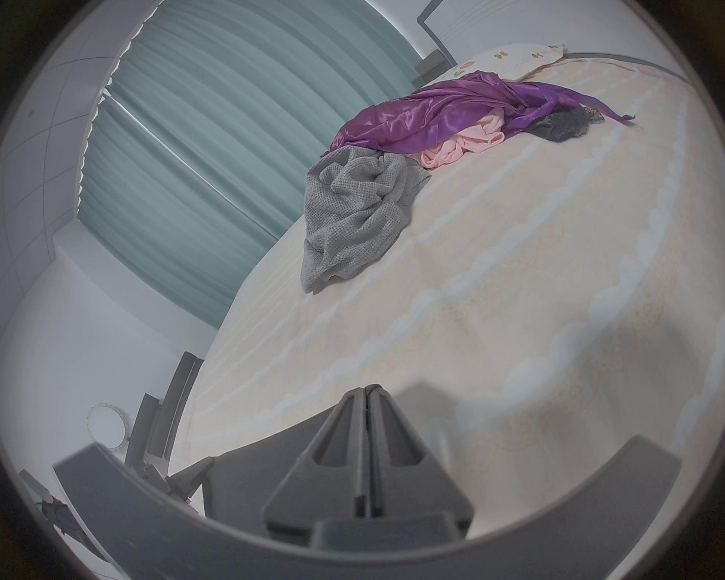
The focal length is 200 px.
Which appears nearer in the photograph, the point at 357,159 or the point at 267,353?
the point at 357,159

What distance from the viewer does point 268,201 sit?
4.334ft

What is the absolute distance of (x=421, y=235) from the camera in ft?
0.623

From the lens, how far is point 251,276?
1.184 meters

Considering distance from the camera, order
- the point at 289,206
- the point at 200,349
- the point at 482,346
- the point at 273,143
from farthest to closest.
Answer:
the point at 200,349 > the point at 289,206 > the point at 273,143 > the point at 482,346

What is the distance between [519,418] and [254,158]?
1.645 meters

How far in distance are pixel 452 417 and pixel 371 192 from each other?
0.204 m

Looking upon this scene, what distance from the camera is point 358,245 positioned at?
0.207 meters

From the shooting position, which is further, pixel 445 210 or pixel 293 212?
pixel 293 212

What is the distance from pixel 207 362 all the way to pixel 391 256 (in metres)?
0.949

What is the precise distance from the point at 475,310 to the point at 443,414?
6.3 centimetres

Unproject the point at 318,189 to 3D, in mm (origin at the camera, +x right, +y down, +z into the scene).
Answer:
(-51, -118, 212)

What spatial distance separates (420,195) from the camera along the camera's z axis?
0.242m

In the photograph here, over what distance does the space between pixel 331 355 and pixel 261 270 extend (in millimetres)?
955

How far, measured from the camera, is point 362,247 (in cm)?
20.5

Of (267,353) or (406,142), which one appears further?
(267,353)

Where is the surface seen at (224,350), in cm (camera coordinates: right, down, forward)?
(-45.8, 19.9, 55.2)

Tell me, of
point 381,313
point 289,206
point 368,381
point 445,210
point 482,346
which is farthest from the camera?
point 289,206

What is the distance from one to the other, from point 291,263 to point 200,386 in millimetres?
626

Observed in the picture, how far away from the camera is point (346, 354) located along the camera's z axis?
6.51 inches

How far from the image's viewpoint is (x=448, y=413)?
0.086m

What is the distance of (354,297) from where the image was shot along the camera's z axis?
0.207 metres

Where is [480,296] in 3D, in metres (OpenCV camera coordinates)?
(0.075, 0.004, 0.112)
